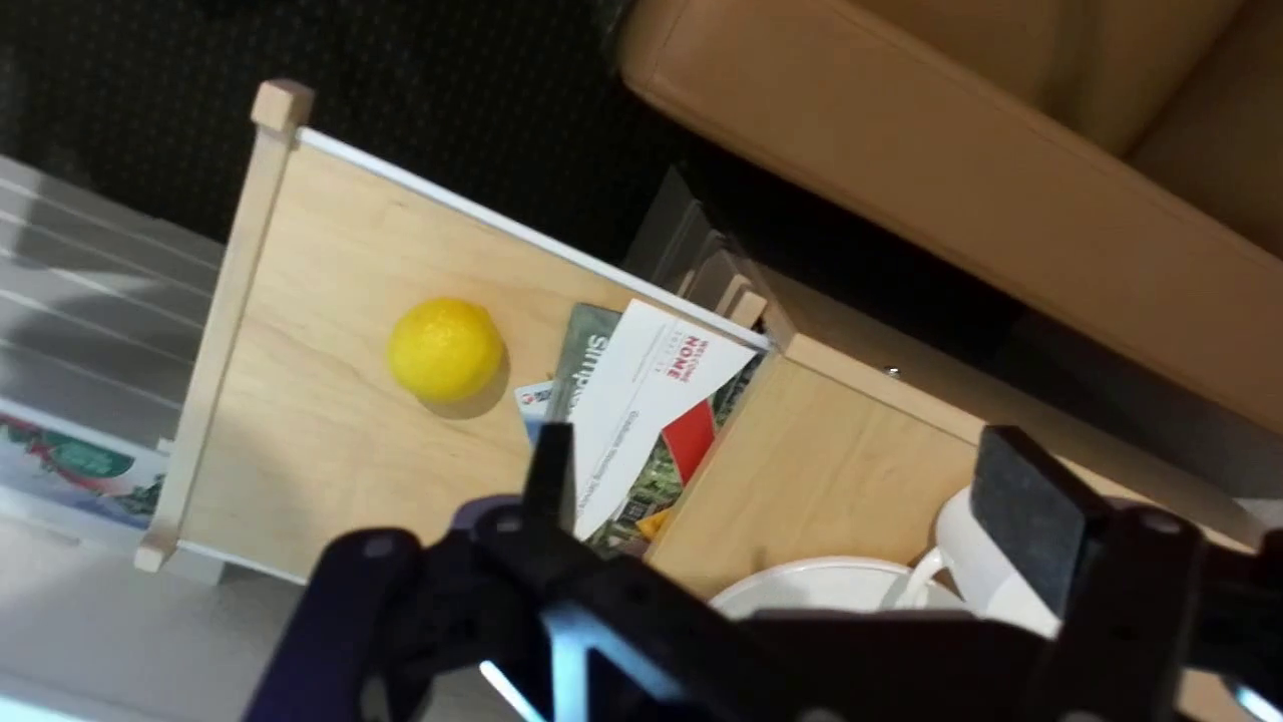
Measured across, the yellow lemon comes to 71 mm.
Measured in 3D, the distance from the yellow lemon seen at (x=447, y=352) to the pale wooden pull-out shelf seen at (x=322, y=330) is 113 mm.
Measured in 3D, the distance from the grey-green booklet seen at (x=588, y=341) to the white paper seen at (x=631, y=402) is 57 mm.
